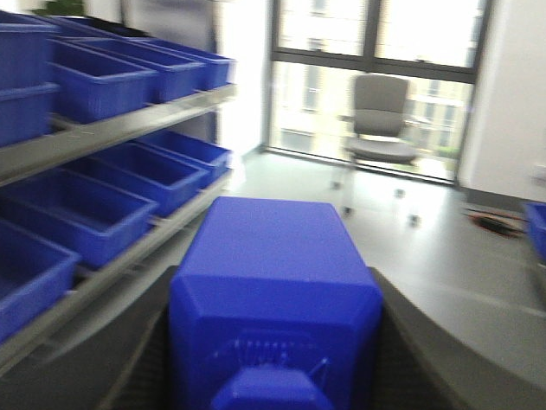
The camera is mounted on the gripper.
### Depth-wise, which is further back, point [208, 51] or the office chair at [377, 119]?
The office chair at [377, 119]

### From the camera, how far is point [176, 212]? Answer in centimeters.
Around 209 cm

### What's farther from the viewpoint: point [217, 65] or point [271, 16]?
Point [271, 16]

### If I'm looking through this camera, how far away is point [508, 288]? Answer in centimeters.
Around 211 cm

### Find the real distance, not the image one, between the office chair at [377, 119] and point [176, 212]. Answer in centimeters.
Around 165 cm

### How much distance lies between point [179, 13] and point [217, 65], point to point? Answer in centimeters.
Around 51 cm

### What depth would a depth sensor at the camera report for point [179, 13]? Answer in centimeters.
Around 242 cm

